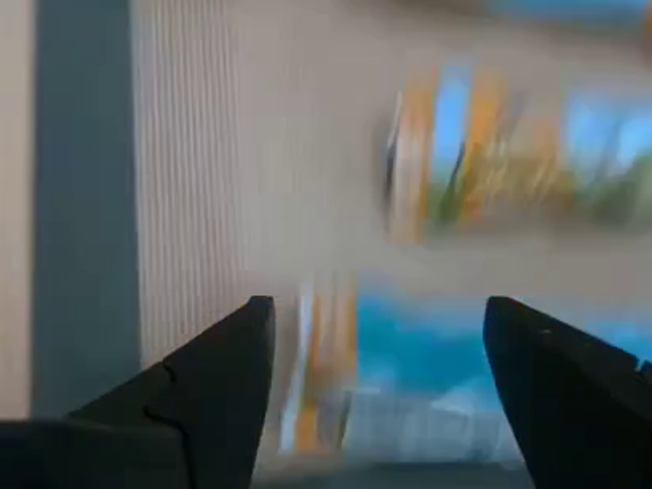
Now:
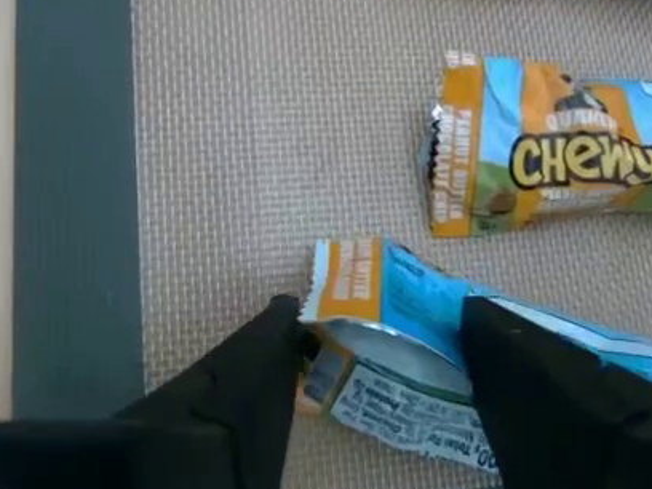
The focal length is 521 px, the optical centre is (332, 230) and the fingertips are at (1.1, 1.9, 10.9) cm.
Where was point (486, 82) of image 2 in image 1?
[436, 107]
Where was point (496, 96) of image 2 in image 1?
[444, 120]
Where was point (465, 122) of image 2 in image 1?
[420, 143]
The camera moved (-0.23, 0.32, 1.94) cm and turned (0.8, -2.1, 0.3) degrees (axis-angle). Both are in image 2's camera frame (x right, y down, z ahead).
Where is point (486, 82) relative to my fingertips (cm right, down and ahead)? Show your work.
In image 1: (436, 107)
Lens distortion: small
With the camera's turn undone = (436, 107) rotated by (-0.8, 2.1, -0.3) degrees = (455, 113)
Disparity in x = 455 − 486 = -31 px
Pixels from centre = 455 − 332 = 123 px
Depth = (focal length × move right − pixels from centre × move ahead) / disparity = (521 × (-0.23) − 123 × 1.94) / (-31) = (-119.83 − 238.62) / (-31) = -358.45 / (-31) = 11.6 cm
Right of the camera = (x − centre x) × depth / focal length = (486 − 332) × 11.6 / 521 = 3.4 cm
Down from the camera = (y − centre y) × depth / focal length = (82 − 230) × 11.6 / 521 = -3.3 cm
From the fingertips = (right, down, depth) − fingertips = (3.4, -3.3, 11.6) − (1.1, 1.9, 10.9) = (2.3, -5.2, 0.7) cm
Between the fingers? no
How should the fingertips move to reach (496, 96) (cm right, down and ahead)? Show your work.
In image 1: (444, 120)
Lens distortion: small
With the camera's turn undone = (444, 120) rotated by (-0.8, 2.1, -0.3) degrees = (463, 126)
Disparity in x = 463 − 496 = -33 px
Pixels from centre = 463 − 332 = 131 px
Depth = (focal length × move right − pixels from centre × move ahead) / disparity = (521 × (-0.23) − 131 × 1.94) / (-33) = (-119.83 − 254.14) / (-33) = -373.97 / (-33) = 11.3 cm
Right of the camera = (x − centre x) × depth / focal length = (496 − 332) × 11.3 / 521 = 3.6 cm
Down from the camera = (y − centre y) × depth / focal length = (96 − 230) × 11.3 / 521 = -2.9 cm
From the fingertips = (right, down, depth) − fingertips = (3.6, -2.9, 11.3) − (1.1, 1.9, 10.9) = (2.5, -4.8, 0.4) cm
Between the fingers? no
